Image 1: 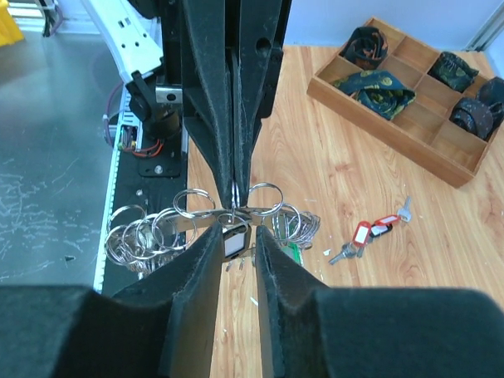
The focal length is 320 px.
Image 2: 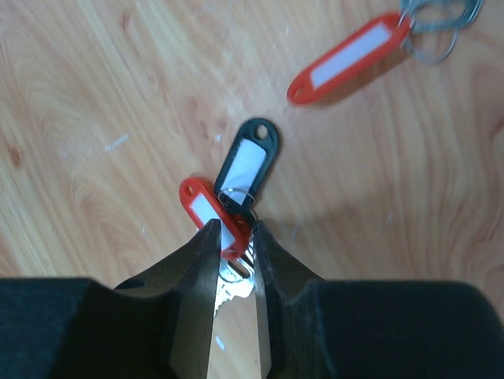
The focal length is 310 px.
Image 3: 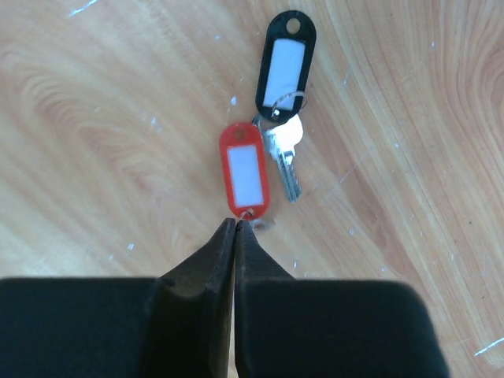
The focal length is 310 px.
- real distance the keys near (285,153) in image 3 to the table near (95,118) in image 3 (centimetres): 9.5
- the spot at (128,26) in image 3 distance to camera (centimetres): 13.0
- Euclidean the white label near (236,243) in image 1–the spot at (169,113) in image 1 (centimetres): 39.2
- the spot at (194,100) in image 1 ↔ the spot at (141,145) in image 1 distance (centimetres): 41.8
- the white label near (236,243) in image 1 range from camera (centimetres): 17.5
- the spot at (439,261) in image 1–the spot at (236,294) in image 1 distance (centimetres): 34.3
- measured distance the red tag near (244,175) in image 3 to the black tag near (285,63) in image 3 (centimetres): 5.5
